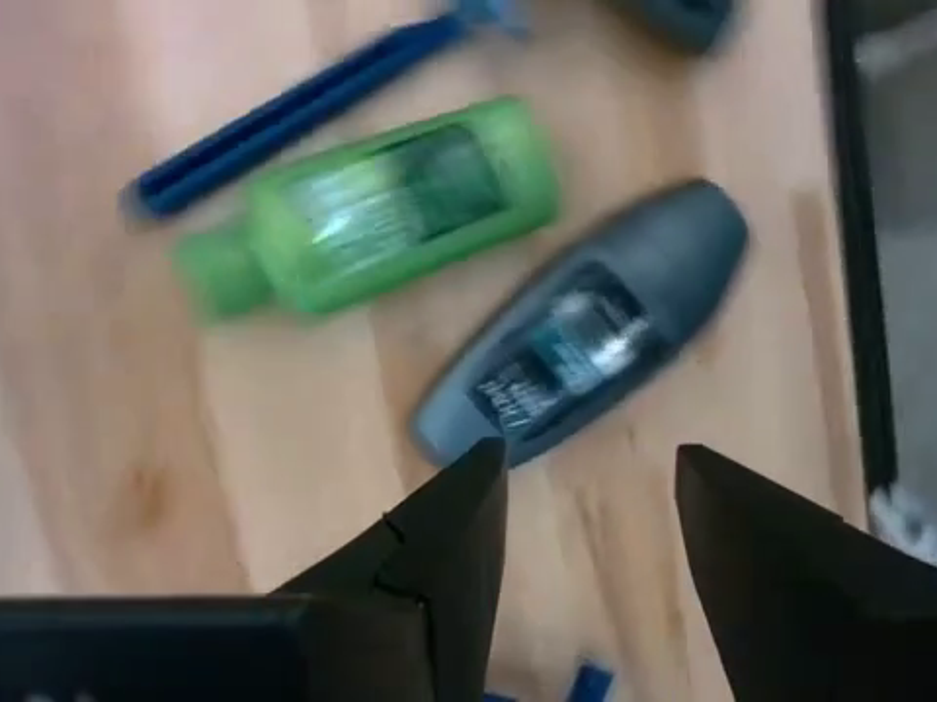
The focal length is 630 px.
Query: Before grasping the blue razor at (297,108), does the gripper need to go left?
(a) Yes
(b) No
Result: (a) Yes
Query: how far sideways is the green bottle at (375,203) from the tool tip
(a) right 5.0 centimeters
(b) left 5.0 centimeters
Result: (b) left 5.0 centimeters
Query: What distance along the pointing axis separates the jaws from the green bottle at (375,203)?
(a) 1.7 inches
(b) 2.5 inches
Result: (b) 2.5 inches
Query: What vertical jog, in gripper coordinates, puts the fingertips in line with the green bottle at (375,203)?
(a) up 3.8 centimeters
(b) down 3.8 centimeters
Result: (a) up 3.8 centimeters
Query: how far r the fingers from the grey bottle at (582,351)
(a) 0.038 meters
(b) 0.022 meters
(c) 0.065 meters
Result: (c) 0.065 meters
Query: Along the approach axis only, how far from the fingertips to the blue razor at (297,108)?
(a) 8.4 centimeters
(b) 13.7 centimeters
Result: (a) 8.4 centimeters
